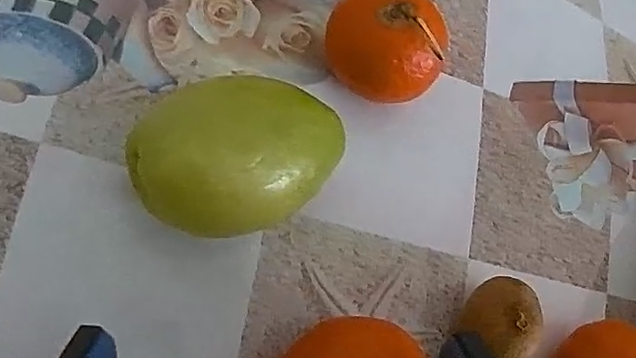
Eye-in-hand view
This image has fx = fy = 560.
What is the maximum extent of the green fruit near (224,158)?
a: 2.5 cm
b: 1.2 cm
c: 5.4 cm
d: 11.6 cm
c
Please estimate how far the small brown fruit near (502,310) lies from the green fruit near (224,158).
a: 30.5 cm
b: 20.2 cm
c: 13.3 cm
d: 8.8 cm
d
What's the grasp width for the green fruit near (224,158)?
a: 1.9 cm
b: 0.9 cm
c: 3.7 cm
c
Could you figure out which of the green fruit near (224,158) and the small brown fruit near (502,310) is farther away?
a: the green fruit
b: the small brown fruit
b
